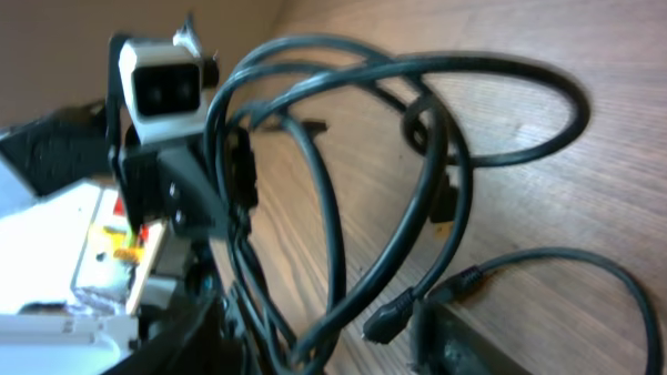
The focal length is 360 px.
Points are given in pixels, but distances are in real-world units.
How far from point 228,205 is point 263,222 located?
1.279 feet

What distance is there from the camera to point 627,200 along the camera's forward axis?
0.674ft

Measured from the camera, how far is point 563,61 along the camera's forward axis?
257 millimetres

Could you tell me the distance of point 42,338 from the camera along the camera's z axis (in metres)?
0.333

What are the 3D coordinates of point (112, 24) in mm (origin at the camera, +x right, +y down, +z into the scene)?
(-457, -336, 719)

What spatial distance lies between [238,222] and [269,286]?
13.25 inches

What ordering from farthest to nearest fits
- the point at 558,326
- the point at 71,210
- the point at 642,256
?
the point at 71,210, the point at 558,326, the point at 642,256

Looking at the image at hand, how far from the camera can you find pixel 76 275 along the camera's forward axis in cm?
204.5

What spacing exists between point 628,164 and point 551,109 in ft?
0.209

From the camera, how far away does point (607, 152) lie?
0.219m

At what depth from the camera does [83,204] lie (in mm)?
2046

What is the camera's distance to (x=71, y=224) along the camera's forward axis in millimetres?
2040

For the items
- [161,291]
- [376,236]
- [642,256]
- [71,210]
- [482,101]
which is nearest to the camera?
[642,256]

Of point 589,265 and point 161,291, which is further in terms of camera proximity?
point 161,291

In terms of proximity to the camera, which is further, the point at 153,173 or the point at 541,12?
the point at 541,12

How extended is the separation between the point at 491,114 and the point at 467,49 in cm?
8.0

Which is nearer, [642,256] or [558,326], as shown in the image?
[642,256]

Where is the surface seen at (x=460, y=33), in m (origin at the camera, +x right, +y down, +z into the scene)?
(0.121, -0.148, 0.346)

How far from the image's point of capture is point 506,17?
12.07 inches

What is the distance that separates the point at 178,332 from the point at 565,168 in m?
0.249

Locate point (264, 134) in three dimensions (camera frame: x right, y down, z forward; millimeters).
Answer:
(-135, -103, 699)

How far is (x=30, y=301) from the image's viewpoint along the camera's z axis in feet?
6.648

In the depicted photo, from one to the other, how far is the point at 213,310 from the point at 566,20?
306 millimetres
